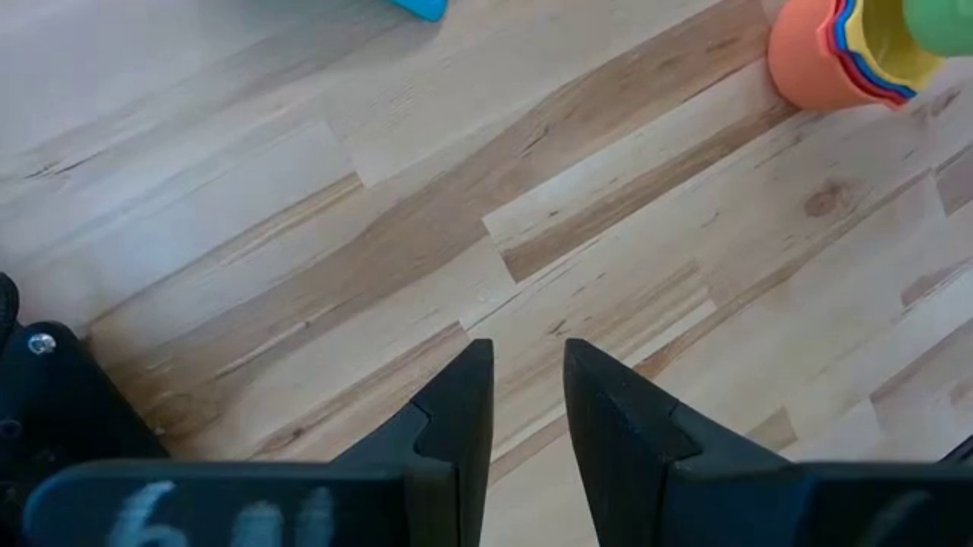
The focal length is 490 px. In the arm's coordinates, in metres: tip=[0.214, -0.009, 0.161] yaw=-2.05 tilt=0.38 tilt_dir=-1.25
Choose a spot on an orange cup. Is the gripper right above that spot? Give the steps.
Orange cup: at (812, 82)
Where the gripper would land: (425, 288)
Gap right in the picture ≈ 0.228 m
Gap up in the picture ≈ 0.122 m
Picture right, in the arm's axes = (cos(yaw), sin(yaw)) = (cos(-2.05), sin(-2.05)) = (-0.461, -0.887)
Picture up, in the arm's axes = (-sin(yaw), cos(yaw)) = (0.887, -0.461)
Move = gap right · picture right + gap up · picture up = 0.228 · (-0.461, -0.887) + 0.122 · (0.887, -0.461) = (0.003, -0.258) m
Target = tip + move = (0.214, -0.009) + (0.003, -0.258) = (0.217, -0.267) m
Length of the move = √(0.003² + (-0.258)²) = 0.258 m
Lined up (within 0.02 m)? 0.258 ≥ 0.02, so no
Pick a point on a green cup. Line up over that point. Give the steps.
Green cup: at (950, 32)
Where the gripper would land: (425, 288)
Gap right in the picture ≈ 0.233 m
Gap up in the picture ≈ 0.124 m
Picture right, in the arm's axes = (cos(yaw), sin(yaw)) = (cos(-2.05), sin(-2.05)) = (-0.461, -0.887)
Picture up, in the arm's axes = (-sin(yaw), cos(yaw)) = (0.887, -0.461)
Move = gap right · picture right + gap up · picture up = 0.233 · (-0.461, -0.887) + 0.124 · (0.887, -0.461) = (0.003, -0.264) m
Target = tip + move = (0.214, -0.009) + (0.003, -0.264) = (0.217, -0.273) m
Length of the move = √(0.003² + (-0.264)²) = 0.264 m
Lined up already (within 0.02 m)? 0.264 ≥ 0.02, so no
